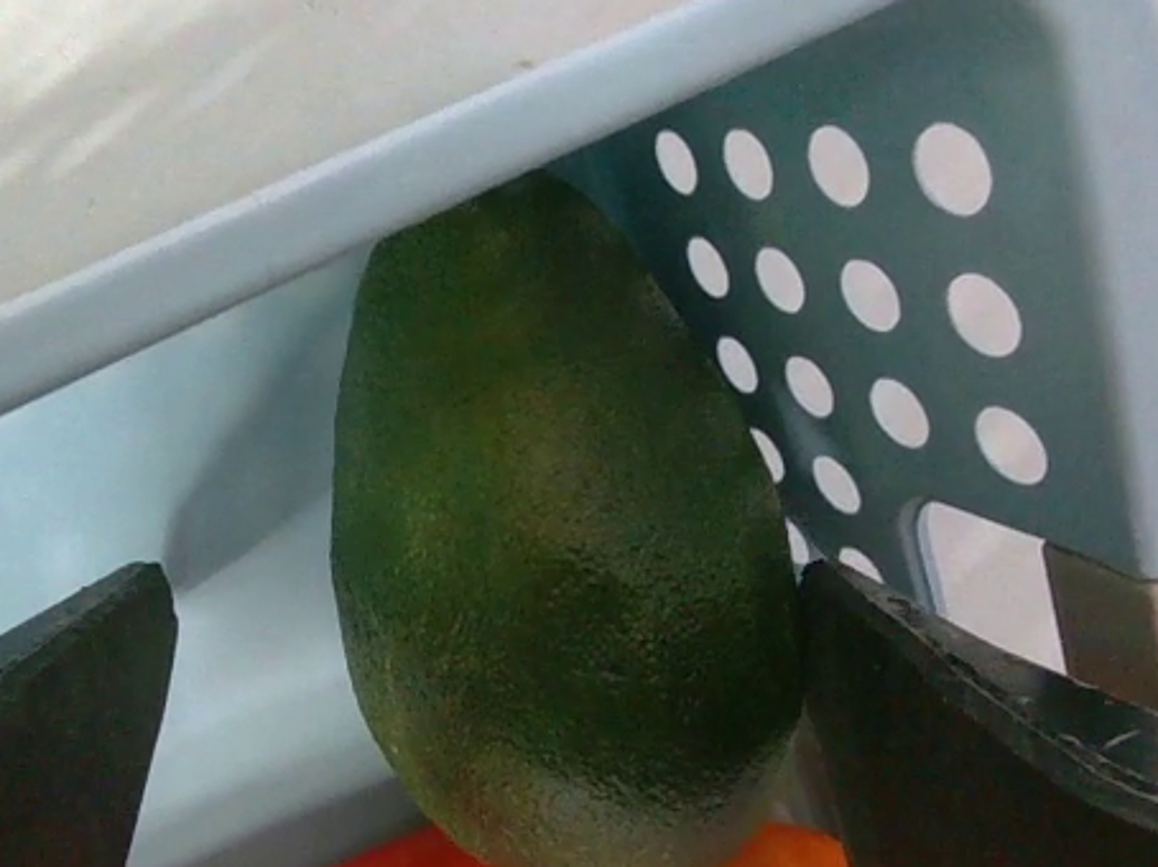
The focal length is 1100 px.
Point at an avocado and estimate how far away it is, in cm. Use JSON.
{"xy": [562, 554], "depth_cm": 12.2}
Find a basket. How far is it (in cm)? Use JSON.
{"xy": [871, 146], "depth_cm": 10.9}
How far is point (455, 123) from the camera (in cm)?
7.3
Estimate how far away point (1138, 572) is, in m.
0.11
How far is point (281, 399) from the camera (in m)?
0.16
